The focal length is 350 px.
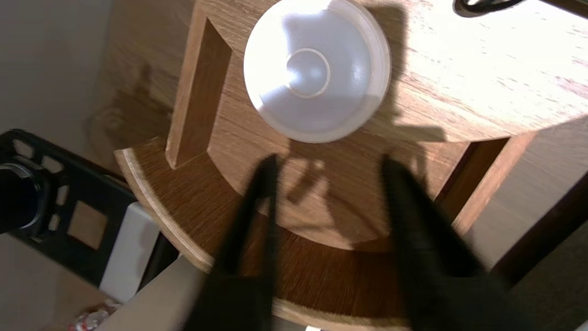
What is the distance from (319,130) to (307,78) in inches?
1.12

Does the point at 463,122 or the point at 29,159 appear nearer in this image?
the point at 463,122

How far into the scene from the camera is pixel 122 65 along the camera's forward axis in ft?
3.62

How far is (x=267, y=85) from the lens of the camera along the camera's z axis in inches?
7.68

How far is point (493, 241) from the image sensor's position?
2.882 feet

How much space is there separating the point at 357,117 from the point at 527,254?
0.89 m

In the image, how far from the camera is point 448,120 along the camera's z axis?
23.1 centimetres

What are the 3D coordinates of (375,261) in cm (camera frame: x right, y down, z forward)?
(8.6, 10.2, 37.5)

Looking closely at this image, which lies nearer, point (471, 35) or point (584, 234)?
point (471, 35)

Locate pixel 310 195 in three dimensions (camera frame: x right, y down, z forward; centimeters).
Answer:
(1.7, 3.3, 39.3)

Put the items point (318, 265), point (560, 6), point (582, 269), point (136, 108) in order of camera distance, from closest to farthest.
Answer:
point (560, 6) < point (318, 265) < point (582, 269) < point (136, 108)

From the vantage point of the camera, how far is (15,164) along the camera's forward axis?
48.7cm

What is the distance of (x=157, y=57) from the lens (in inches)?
41.44

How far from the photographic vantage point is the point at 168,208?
13.07 inches

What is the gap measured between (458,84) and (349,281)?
0.22m

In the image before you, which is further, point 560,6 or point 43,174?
point 43,174

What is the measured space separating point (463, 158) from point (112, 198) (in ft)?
1.40

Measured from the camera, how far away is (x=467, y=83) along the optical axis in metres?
0.22

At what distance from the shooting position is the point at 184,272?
1.177 ft

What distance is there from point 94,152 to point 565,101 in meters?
1.35

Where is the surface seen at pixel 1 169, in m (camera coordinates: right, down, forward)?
(-0.391, 0.006, 0.466)

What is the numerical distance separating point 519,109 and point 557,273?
2.157 feet

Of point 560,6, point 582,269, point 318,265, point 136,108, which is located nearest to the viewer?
point 560,6
